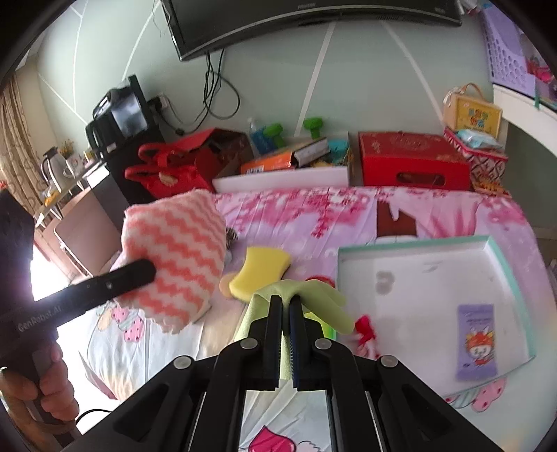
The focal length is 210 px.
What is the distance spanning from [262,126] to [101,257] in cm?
102.4

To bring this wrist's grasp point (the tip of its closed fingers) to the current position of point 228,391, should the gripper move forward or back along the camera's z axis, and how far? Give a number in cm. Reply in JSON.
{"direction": "back", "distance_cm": 7.7}

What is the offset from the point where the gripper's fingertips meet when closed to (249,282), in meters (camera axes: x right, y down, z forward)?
(-0.048, 0.018, 0.174)

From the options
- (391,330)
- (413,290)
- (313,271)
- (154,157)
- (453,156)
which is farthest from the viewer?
(154,157)

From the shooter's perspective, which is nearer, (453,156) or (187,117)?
(453,156)

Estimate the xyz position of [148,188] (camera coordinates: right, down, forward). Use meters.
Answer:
(-0.497, -0.212, 0.668)

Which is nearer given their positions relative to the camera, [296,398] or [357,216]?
[296,398]

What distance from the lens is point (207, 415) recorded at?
4.2 cm

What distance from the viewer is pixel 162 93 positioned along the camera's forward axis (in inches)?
26.95

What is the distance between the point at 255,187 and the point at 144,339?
0.473 m

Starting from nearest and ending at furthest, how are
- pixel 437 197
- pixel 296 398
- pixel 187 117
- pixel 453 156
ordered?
pixel 296 398 < pixel 437 197 < pixel 453 156 < pixel 187 117

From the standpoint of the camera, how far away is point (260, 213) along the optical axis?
486 mm

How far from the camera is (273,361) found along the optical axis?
0.233 feet

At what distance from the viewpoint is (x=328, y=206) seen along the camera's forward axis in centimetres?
44.8

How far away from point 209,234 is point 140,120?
0.922m

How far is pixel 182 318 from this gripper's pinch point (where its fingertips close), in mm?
77

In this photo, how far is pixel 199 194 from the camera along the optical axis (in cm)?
18.1

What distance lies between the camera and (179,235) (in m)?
0.152

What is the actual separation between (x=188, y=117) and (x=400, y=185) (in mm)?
887

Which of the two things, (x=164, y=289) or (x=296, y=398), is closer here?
(x=164, y=289)

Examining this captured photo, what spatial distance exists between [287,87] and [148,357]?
0.867 meters

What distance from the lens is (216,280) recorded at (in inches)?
6.55

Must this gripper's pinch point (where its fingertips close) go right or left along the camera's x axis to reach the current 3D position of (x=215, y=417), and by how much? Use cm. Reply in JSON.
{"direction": "left", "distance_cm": 1.9}

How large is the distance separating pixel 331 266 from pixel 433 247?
176mm

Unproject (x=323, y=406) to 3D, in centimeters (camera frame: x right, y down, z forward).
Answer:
(4.7, 18.5, 19.1)

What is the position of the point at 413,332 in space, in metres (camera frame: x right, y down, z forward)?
(0.168, 0.111, 0.220)

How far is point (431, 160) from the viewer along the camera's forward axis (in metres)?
0.433
